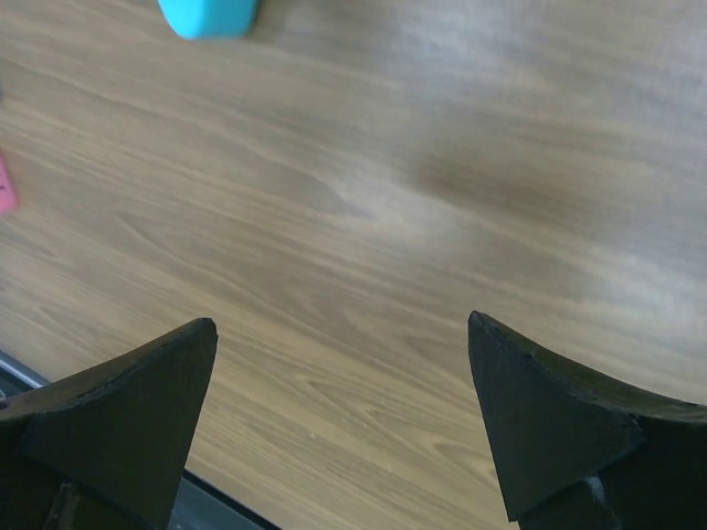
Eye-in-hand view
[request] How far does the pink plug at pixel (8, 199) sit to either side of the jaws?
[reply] Left 27.6cm
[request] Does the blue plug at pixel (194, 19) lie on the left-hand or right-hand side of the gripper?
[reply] Left
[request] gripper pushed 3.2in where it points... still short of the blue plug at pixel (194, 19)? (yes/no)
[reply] Yes
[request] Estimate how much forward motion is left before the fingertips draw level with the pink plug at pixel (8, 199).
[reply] 18.8cm
